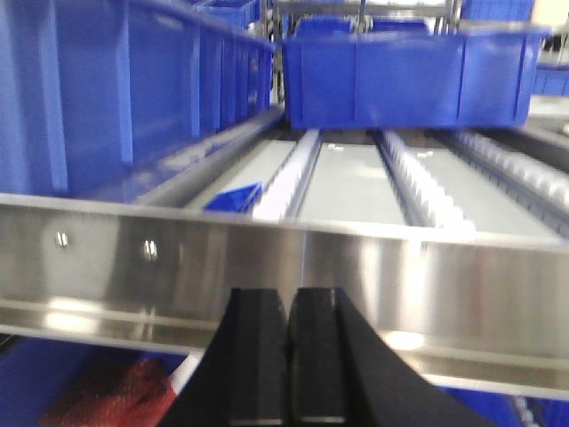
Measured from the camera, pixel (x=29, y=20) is 26 centimetres away.
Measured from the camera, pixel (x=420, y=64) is 76 centimetres away.
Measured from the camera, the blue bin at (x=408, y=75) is 77 centimetres away.
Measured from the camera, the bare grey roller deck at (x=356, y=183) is 59 centimetres away.
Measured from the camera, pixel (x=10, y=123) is 27 centimetres away.
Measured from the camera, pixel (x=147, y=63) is 42 centimetres away.
